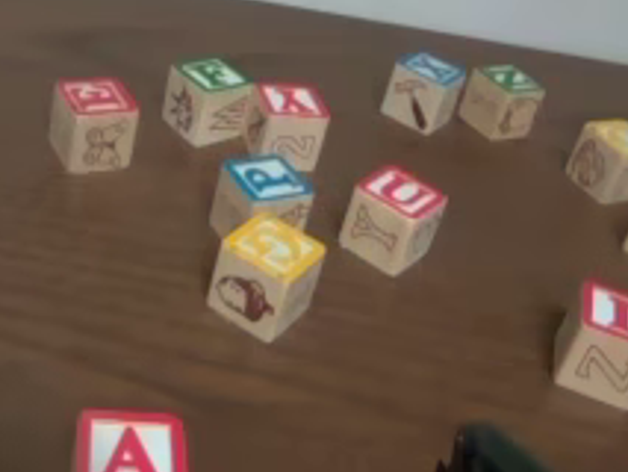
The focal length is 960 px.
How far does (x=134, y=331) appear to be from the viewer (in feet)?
1.138

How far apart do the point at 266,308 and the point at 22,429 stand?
0.319 feet

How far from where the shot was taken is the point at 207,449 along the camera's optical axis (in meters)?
0.314

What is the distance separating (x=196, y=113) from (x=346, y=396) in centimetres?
16.3

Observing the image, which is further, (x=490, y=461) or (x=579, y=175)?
(x=579, y=175)

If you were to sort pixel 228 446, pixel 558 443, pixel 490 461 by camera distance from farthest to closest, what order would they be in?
pixel 558 443 → pixel 228 446 → pixel 490 461

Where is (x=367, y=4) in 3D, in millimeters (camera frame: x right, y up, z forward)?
(34, 152, 626)

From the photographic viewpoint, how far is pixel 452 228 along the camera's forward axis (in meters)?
0.454

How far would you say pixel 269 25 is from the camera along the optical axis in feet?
1.924

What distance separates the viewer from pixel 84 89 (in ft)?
1.340

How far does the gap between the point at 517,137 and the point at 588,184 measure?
50 millimetres

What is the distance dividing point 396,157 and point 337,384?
0.169 metres

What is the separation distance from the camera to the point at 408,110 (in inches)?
20.42

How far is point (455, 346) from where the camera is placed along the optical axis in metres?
0.387

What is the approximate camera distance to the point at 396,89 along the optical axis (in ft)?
1.696

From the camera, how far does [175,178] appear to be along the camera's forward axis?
0.428 metres

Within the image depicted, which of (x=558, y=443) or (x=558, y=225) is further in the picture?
(x=558, y=225)

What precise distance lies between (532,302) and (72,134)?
0.208m

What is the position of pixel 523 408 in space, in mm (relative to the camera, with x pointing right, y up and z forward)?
(74, -62, 370)

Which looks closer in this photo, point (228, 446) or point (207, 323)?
point (228, 446)

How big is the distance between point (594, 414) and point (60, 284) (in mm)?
203

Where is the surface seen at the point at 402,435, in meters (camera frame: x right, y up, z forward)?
(0.029, -0.067, 0.343)

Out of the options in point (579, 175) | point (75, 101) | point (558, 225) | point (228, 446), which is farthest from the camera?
point (579, 175)
